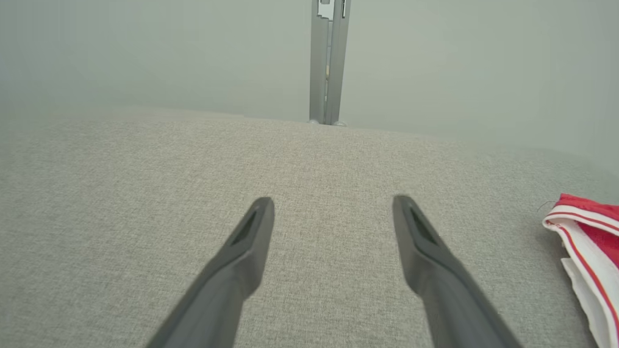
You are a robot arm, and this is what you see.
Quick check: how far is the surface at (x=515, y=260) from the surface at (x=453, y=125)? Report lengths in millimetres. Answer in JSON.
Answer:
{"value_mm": 544}
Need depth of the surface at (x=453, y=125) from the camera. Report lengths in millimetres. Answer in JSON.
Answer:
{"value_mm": 715}
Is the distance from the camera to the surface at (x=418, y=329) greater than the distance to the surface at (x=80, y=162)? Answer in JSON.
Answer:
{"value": false}
